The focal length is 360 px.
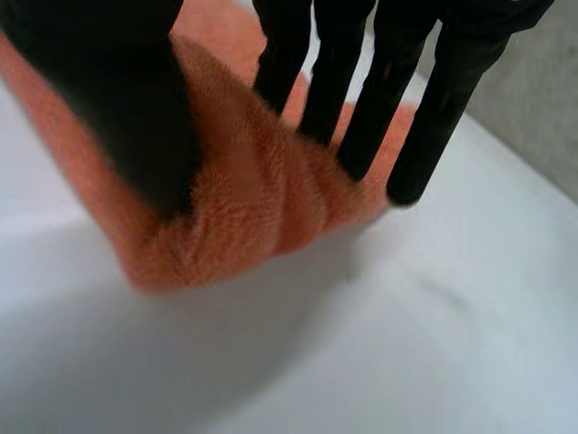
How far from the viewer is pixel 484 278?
0.775 feet

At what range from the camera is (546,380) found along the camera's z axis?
7.62 inches

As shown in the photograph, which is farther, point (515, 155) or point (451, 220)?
point (515, 155)

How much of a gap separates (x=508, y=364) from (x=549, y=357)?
0.143 feet

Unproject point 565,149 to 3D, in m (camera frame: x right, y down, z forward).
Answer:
(0.432, -0.099, 0.544)

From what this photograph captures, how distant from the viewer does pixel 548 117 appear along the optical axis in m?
0.55

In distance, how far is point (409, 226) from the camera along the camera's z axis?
238 millimetres

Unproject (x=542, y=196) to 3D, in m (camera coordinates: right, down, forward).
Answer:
(0.365, -0.025, 0.502)

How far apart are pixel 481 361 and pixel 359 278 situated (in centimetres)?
7.5

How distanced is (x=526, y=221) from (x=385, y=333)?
293 mm

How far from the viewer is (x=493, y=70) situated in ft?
1.94

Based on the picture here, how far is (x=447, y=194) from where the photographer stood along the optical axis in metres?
0.31

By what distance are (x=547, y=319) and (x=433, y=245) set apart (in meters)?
0.10

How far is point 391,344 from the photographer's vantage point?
16.9cm

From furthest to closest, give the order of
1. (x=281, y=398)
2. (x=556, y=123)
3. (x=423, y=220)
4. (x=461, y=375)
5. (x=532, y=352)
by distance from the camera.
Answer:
1. (x=556, y=123)
2. (x=423, y=220)
3. (x=532, y=352)
4. (x=461, y=375)
5. (x=281, y=398)

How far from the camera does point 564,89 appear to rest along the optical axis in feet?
1.75

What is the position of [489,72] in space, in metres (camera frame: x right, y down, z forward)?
(0.345, -0.239, 0.596)

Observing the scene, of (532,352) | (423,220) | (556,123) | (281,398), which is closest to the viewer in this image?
(281,398)

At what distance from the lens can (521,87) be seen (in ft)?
1.87

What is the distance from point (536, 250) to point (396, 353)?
0.783 ft

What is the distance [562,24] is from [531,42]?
0.130 feet

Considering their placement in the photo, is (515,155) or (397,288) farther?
(515,155)
